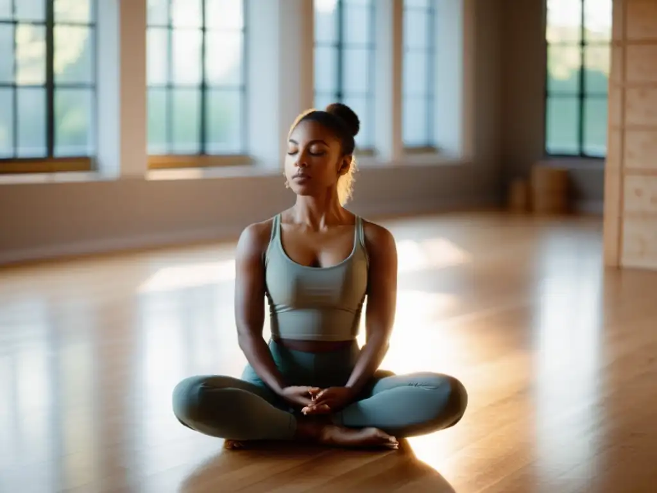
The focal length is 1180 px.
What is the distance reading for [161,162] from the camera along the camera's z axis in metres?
9.65

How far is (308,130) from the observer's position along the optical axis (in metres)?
3.51

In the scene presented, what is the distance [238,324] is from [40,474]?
71 centimetres

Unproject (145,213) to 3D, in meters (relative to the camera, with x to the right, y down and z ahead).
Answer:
(-1.40, -0.25, 9.03)

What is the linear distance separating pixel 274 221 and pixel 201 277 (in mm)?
3733

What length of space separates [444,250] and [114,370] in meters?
4.46

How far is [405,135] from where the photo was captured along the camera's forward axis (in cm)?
1230

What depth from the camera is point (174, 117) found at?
32.0ft

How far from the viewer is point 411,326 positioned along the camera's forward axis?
5.66 m

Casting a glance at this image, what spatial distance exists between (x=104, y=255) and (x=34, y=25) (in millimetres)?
1732

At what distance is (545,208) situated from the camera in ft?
40.6

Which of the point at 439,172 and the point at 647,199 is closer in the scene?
the point at 647,199

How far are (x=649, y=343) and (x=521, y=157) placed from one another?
8.04 m

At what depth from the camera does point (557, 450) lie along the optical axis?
3.49 m

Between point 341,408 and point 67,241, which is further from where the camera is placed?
point 67,241

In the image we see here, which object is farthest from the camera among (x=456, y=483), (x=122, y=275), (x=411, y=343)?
(x=122, y=275)

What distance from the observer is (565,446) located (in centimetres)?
353

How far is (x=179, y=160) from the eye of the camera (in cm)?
979

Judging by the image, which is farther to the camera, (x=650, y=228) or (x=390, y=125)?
(x=390, y=125)

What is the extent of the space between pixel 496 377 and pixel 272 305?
1305mm

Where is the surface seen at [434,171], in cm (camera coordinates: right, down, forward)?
(109, -77, 1212)

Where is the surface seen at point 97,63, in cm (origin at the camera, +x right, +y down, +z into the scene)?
(-174, -138, 889)

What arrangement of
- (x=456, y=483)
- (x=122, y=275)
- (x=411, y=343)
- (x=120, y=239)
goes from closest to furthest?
(x=456, y=483) → (x=411, y=343) → (x=122, y=275) → (x=120, y=239)
